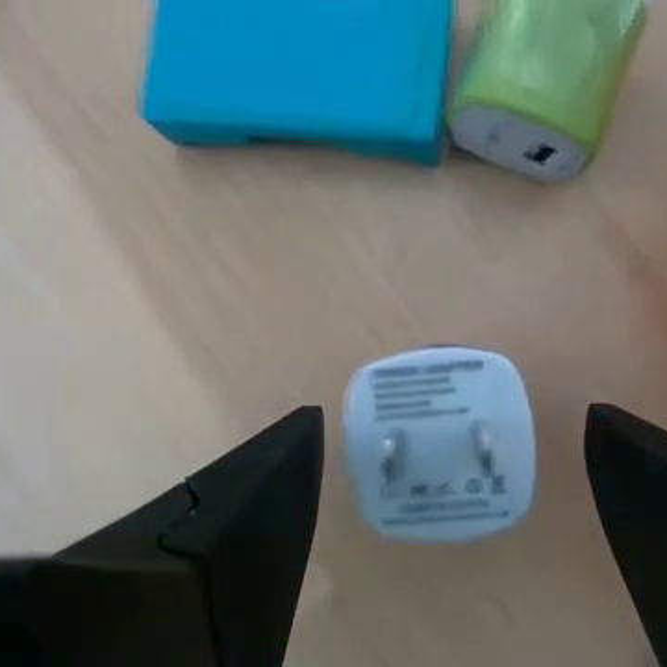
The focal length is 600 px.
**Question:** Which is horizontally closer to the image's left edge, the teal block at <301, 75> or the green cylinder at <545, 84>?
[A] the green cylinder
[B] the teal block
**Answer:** B

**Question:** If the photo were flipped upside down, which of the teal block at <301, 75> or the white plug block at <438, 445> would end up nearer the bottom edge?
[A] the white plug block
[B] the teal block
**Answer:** B

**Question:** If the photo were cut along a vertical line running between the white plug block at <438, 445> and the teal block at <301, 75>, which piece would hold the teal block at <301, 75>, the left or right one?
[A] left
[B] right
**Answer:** A

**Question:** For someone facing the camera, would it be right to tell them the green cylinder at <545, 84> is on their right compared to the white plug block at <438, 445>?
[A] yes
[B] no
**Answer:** B

